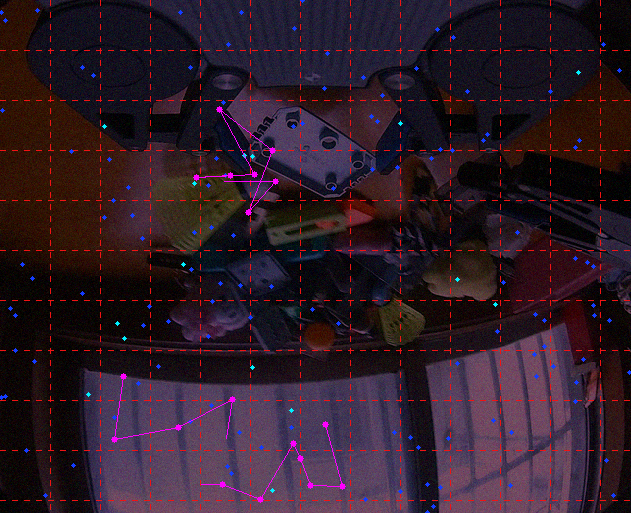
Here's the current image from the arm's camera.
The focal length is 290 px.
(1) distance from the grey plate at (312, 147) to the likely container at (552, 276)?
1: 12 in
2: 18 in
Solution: 2
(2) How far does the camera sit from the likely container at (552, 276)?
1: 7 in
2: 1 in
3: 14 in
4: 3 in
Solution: 3
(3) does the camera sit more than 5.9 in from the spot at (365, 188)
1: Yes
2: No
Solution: 1
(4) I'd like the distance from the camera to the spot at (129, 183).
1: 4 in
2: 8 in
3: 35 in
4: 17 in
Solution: 2
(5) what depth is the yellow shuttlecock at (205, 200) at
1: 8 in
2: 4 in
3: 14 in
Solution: 1
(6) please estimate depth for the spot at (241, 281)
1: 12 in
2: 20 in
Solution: 1
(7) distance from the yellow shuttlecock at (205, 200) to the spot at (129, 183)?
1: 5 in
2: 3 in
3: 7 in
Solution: 2
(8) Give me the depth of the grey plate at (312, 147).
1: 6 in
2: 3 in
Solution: 1
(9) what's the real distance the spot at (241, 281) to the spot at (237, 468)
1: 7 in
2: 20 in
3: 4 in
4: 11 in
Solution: 2
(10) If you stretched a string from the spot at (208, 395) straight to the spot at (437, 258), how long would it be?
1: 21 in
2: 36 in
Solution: 1
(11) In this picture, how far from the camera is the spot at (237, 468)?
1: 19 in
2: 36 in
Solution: 1
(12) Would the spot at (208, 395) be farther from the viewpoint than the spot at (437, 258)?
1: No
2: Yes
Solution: 2
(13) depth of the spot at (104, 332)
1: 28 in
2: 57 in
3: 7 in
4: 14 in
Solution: 4
